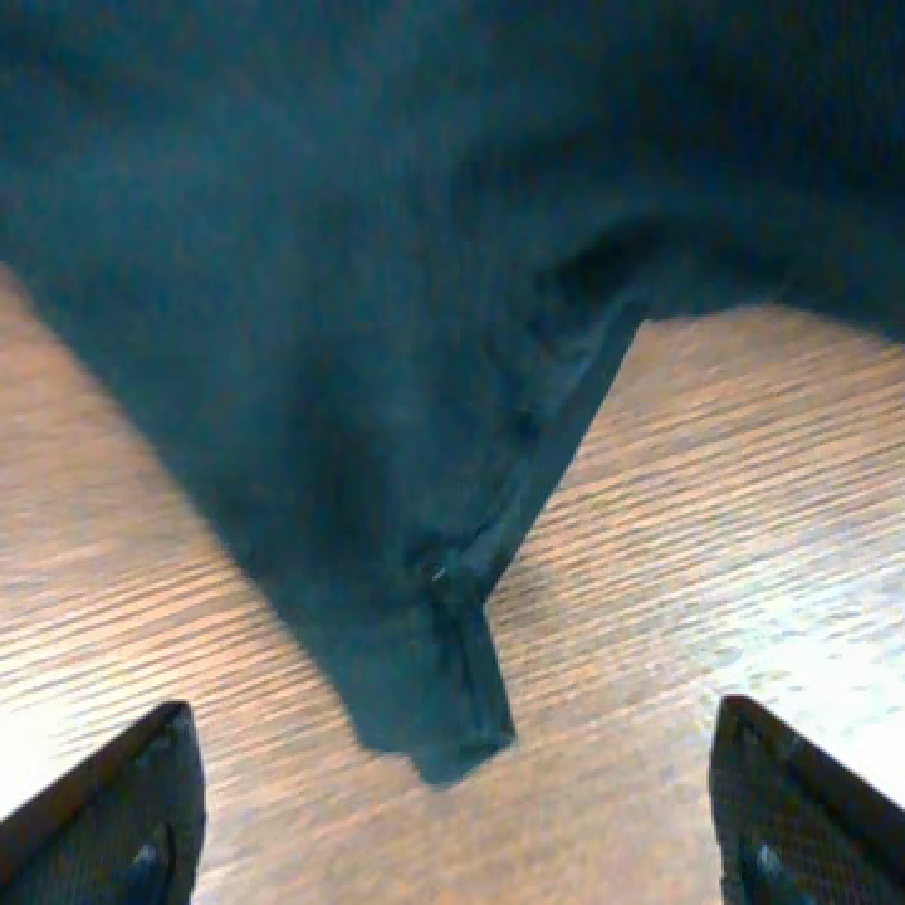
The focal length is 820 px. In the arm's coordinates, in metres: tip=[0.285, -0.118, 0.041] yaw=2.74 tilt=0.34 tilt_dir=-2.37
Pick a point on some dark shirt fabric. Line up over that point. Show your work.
Dark shirt fabric: pixel (345, 212)
Going straight down, the gripper lands at: (416, 599)
Offset right in the image ≈ -0.012 m
Offset up in the image ≈ 0.068 m
Image right, in the arm's axes = (cos(yaw), sin(yaw)) = (cos(2.74), sin(2.74)) = (-0.920, 0.391)
Image up, in the arm's axes = (-sin(yaw), cos(yaw)) = (-0.391, -0.920)
Move = offset right * image right + offset up * image up = -0.012 * (-0.920, 0.391) + 0.068 * (-0.391, -0.920) = (-0.016, -0.067) m
Goal = tip + move = (0.285, -0.118) + (-0.016, -0.067) = (0.269, -0.185) m
Length of the move = sqrt((-0.016)^2 + (-0.067)^2) = 0.069 m
Lined up to begin with (within 0.02 m)? 0.069 >= 0.02, so no
